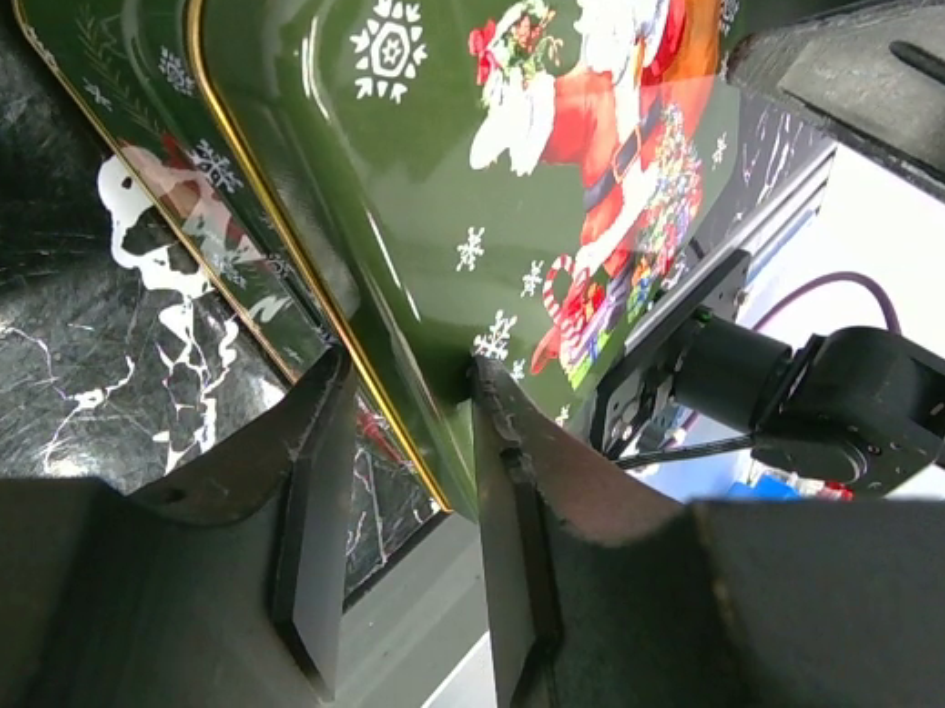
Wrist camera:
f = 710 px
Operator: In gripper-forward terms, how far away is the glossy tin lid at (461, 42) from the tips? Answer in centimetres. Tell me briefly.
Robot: Close to 2.2cm.
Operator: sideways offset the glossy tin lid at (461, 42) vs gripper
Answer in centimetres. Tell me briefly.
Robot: Looks like 0.8cm to the right.
